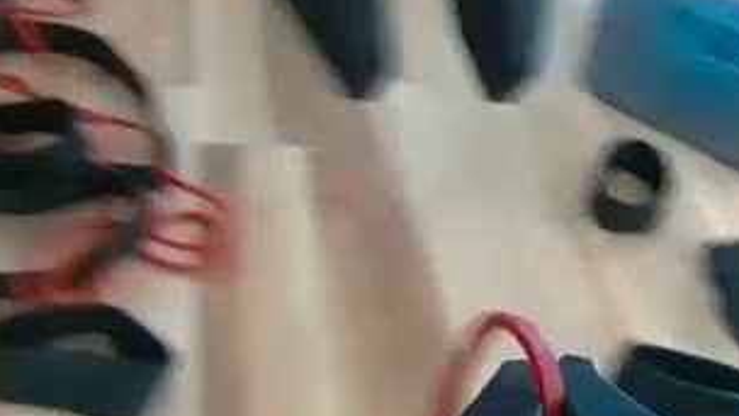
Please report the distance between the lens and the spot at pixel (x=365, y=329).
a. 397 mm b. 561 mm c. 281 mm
c.
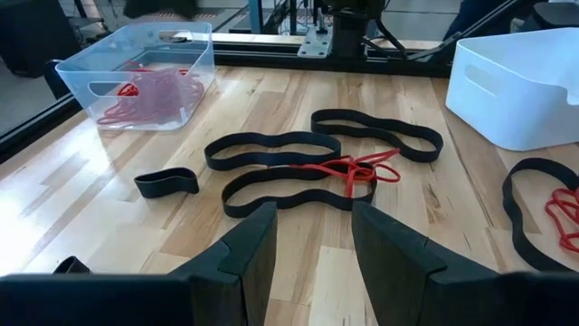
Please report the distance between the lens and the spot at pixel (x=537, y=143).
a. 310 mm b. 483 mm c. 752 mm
a.
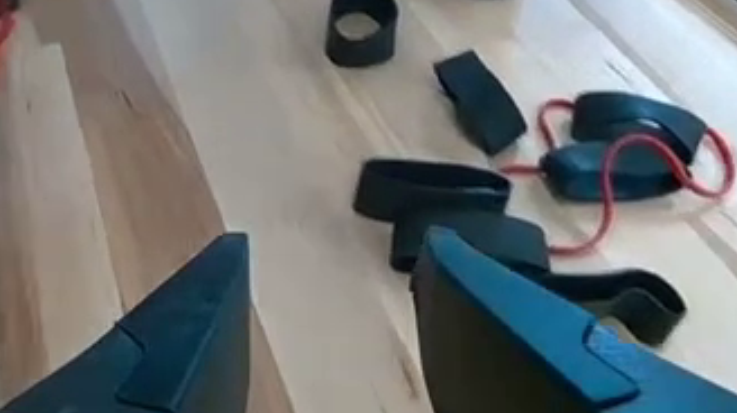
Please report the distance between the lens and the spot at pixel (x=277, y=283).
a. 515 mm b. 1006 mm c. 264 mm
c.
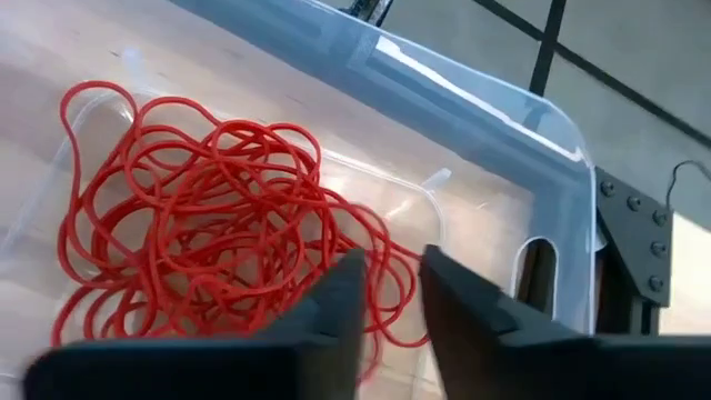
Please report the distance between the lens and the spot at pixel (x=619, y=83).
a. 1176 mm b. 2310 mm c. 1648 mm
c.
